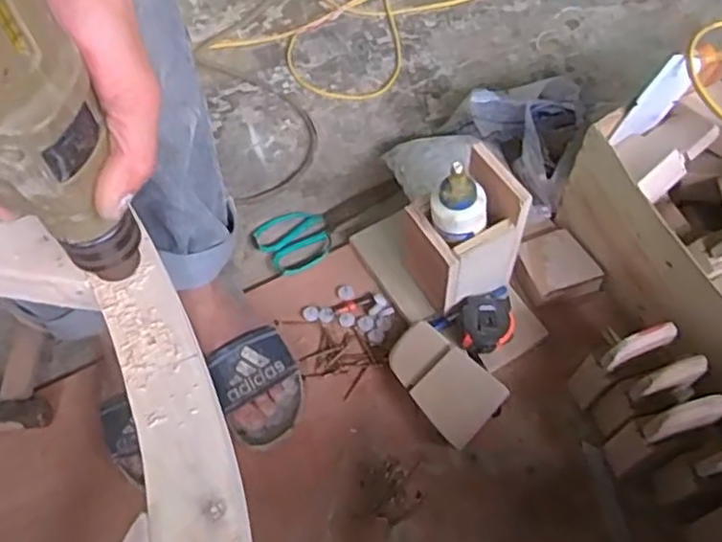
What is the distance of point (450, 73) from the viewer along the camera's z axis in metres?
1.15

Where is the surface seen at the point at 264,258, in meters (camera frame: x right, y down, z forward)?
(-0.138, -0.019, 0.991)

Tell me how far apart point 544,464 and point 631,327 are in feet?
0.70

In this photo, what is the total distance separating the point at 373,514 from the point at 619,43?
88.1 centimetres

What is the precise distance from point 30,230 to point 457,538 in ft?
1.82

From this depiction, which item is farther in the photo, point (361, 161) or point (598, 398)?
point (361, 161)

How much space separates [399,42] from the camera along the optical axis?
1198 millimetres

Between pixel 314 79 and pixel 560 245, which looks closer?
pixel 560 245

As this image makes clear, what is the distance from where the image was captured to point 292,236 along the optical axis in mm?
998

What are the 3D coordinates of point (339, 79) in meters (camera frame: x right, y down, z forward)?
(-0.036, -0.321, 1.153)

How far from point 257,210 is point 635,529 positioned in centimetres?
64.9

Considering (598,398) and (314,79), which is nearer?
(598,398)

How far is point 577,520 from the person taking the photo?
30.18 inches

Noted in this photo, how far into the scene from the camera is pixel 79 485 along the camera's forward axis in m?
0.80

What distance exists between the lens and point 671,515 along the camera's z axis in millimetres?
749

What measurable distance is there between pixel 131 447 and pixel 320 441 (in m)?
0.22

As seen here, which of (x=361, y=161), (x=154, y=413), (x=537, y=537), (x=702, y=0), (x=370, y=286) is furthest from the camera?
(x=702, y=0)

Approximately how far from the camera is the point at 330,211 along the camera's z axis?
1.02 m

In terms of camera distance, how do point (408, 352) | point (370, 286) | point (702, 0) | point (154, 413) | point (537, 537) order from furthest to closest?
point (702, 0) → point (370, 286) → point (408, 352) → point (537, 537) → point (154, 413)

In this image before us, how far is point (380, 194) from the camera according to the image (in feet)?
3.35

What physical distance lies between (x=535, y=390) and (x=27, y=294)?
1.985ft

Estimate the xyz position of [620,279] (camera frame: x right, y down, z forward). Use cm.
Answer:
(32.3, 1.0, 85.6)

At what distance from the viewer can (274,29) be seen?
48.63 inches
